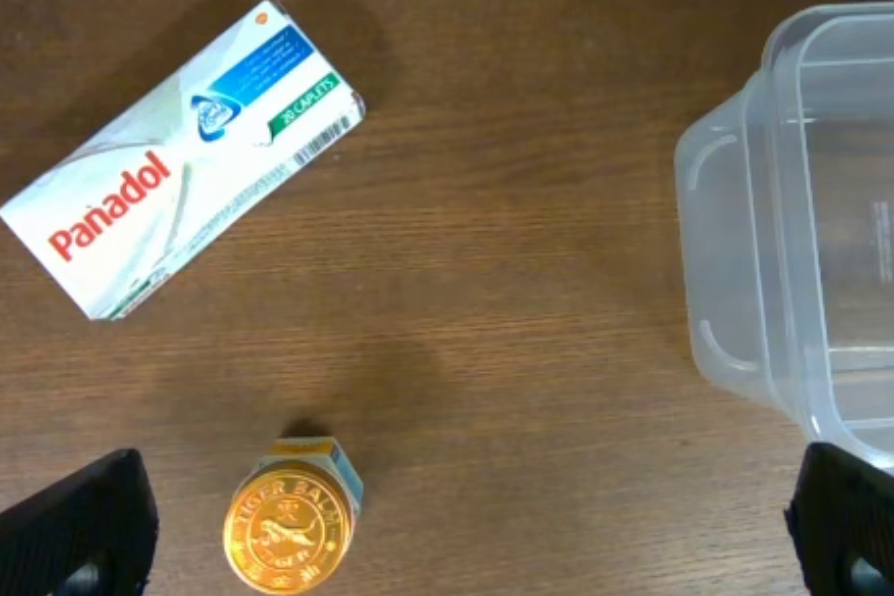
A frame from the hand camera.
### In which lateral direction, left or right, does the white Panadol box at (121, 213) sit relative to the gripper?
Relative to the gripper, the white Panadol box at (121, 213) is on the left.

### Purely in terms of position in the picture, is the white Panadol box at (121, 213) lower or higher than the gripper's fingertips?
The white Panadol box at (121, 213) is higher in the picture.

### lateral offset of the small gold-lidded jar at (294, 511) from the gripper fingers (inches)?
The left/right gap between the gripper fingers and the small gold-lidded jar at (294, 511) measures 2.2 in to the left.

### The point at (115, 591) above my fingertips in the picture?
No.

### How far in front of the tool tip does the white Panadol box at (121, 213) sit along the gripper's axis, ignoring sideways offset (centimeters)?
For the fingertips to be even with the white Panadol box at (121, 213), the arm must advance 13.8 cm.

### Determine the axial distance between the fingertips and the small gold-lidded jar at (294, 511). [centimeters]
The approach depth from the fingertips to the small gold-lidded jar at (294, 511) is about 7.6 cm.

